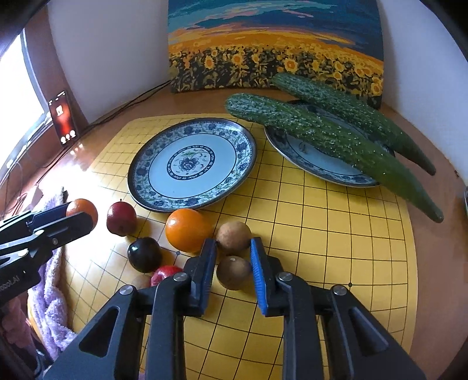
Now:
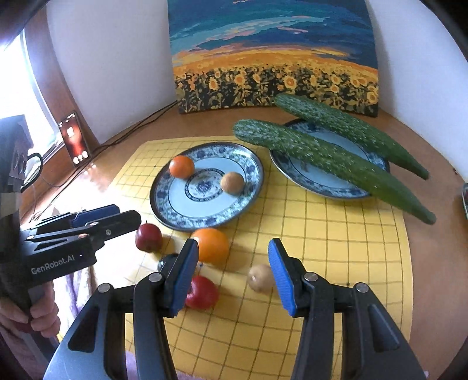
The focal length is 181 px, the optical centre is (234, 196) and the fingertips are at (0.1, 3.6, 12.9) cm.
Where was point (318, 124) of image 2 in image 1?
[320, 106]
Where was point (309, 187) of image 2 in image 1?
[308, 169]
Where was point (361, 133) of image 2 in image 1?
[367, 117]
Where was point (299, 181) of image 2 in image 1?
[297, 162]
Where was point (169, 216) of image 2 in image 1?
[146, 195]
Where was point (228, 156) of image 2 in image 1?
[217, 133]
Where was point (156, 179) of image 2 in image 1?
[136, 155]
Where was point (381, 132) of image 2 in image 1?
[387, 119]
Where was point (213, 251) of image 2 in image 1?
[192, 237]
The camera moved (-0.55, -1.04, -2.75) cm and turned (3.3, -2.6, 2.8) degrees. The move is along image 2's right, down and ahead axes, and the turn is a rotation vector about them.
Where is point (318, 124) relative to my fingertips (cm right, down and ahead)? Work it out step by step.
Same point in image 1: (320, 106)
Lens distortion: too large to triangulate
Depth by eye ≈ 23.5 cm
Right of the camera ≈ 12.7 cm
Down from the camera ≈ -10.9 cm
Offset = (right, down, depth) − fingertips = (12.7, -10.9, 23.5) − (0.1, 3.6, 12.9) = (12.6, -14.5, 10.6) cm
Would closing now pinch that exact spot? no
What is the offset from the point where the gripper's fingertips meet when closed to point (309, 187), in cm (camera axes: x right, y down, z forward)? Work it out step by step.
Same point in image 1: (308, 169)
Lens distortion: too large to triangulate
Depth by eye ≈ 18.3 cm
Right of the camera ≈ 8.2 cm
Down from the camera ≈ -0.9 cm
Offset = (right, down, depth) − fingertips = (8.2, -0.9, 18.3) − (0.1, 3.6, 12.9) = (8.1, -4.5, 5.4) cm
Would closing now pinch that exact spot? no
